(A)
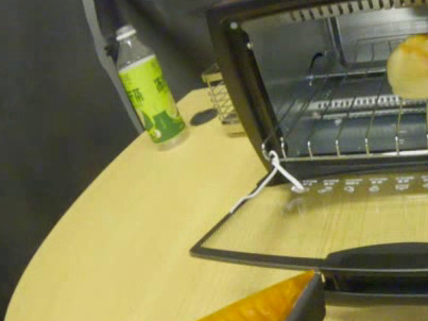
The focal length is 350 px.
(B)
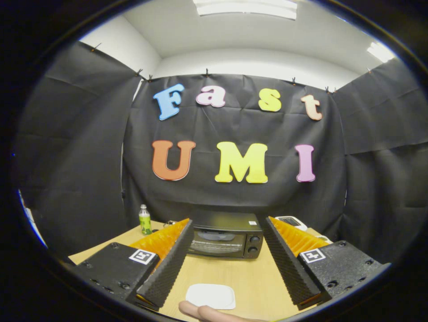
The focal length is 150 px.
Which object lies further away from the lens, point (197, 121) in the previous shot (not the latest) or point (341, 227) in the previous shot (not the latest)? point (197, 121) in the previous shot (not the latest)
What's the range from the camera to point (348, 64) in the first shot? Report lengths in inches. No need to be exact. 16 inches
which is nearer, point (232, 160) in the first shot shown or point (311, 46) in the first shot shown point (311, 46) in the first shot shown
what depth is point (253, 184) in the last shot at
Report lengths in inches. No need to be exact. 35 inches
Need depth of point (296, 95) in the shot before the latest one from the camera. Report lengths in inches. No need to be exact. 13 inches
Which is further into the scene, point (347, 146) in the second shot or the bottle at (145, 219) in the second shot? point (347, 146) in the second shot
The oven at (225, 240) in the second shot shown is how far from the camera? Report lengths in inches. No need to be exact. 18 inches
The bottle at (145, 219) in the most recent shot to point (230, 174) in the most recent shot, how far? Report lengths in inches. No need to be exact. 24 inches
